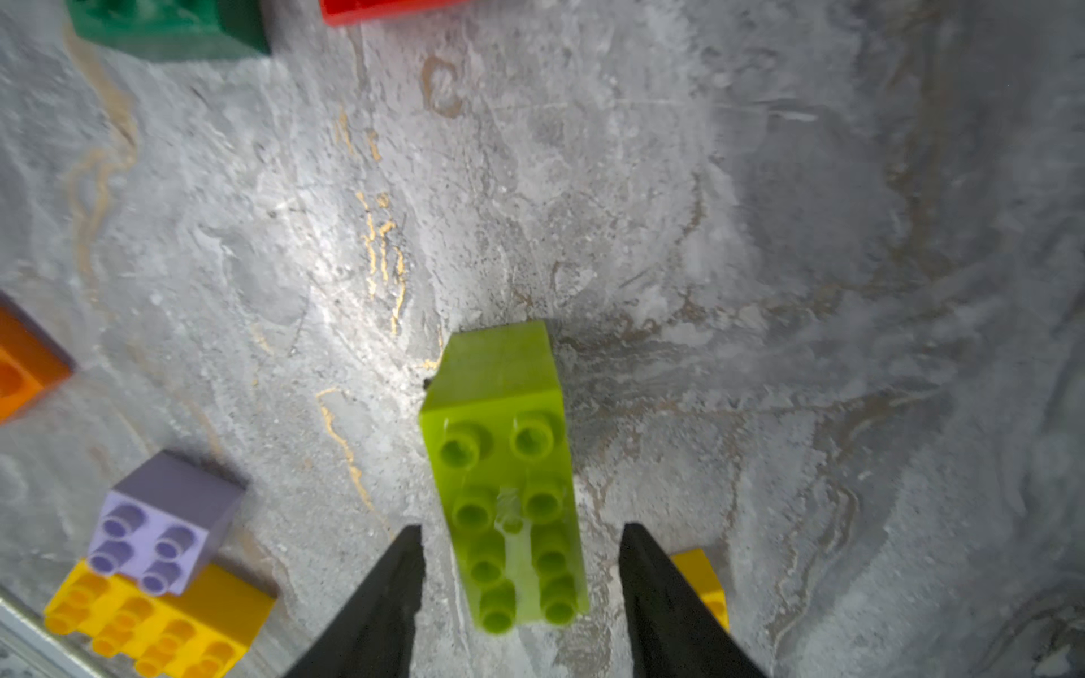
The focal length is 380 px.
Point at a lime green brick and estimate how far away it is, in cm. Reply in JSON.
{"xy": [491, 420], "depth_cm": 8.1}
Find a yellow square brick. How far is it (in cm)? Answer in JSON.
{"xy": [186, 637], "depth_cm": 14.0}
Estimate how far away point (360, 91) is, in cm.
10.3
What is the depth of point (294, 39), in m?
0.099
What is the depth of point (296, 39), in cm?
9.9
